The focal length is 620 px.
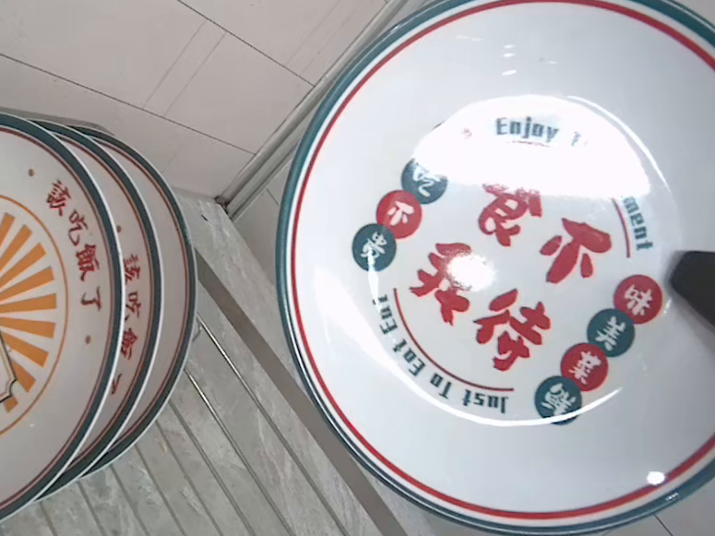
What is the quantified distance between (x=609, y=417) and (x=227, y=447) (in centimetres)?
31.8

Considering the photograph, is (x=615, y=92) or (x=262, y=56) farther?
(x=262, y=56)

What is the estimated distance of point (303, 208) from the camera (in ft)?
0.82

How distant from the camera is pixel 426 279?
0.902 ft

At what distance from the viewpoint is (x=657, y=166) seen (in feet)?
0.95

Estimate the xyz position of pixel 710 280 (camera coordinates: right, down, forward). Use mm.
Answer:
(129, 3, 290)

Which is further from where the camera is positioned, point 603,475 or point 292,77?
point 292,77

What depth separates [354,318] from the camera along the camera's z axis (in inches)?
10.53

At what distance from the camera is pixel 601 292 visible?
0.29 m

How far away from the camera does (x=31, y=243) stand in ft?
0.85

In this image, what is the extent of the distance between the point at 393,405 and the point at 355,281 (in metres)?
0.05

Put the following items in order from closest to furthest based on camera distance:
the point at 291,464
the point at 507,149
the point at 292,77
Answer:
the point at 507,149, the point at 291,464, the point at 292,77

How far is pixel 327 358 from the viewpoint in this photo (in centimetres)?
26.0

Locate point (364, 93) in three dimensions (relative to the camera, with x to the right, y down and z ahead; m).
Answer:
(0.001, -0.063, 0.248)

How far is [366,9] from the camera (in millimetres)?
806

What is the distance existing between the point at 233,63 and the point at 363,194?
1.705 ft

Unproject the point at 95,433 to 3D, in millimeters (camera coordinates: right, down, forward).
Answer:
(-116, 70, 260)

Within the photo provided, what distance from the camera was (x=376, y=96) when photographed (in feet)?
0.82

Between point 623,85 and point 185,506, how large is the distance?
35.6 cm

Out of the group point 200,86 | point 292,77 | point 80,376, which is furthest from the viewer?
point 292,77

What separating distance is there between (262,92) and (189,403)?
428mm

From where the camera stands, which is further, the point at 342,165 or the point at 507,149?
the point at 507,149

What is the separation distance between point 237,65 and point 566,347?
1.816 feet
